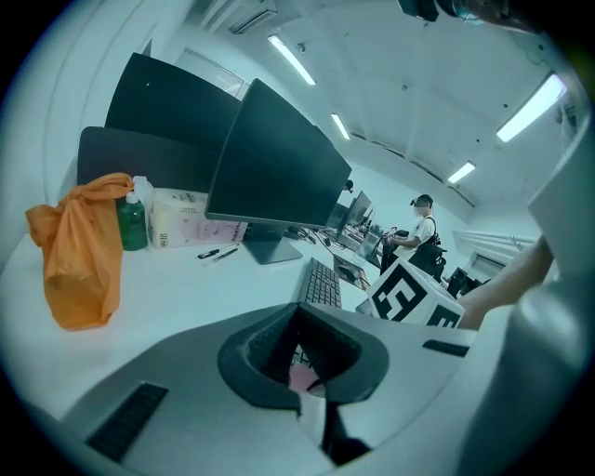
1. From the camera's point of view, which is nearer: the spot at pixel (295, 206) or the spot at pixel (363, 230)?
That's the spot at pixel (295, 206).
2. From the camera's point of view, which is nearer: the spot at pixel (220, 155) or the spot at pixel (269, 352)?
That's the spot at pixel (269, 352).
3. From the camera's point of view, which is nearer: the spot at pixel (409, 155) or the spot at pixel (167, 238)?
That's the spot at pixel (167, 238).
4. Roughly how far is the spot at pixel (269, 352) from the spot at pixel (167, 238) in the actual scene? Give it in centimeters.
37.4 cm
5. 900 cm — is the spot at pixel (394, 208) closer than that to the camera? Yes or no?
yes
